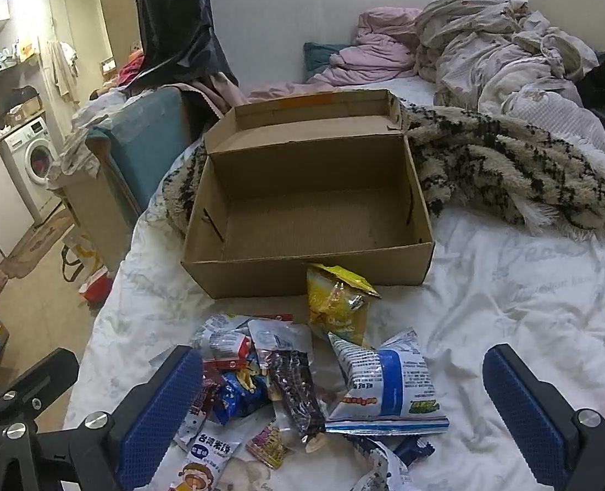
Query: Under 210 centimetres from the camera, pixel (x=442, y=29)? True or false?
Result: True.
Query: Ranking pixel (x=277, y=373) and pixel (x=503, y=267) by distance from the camera, which comes out farther?
Result: pixel (x=503, y=267)
Query: What's the camera's distance to pixel (x=490, y=126)? Answer in centimeters.
Result: 44.4
Query: How far is pixel (x=277, y=76) from me, looking through this camera? Answer in centimeters.
Result: 164.8
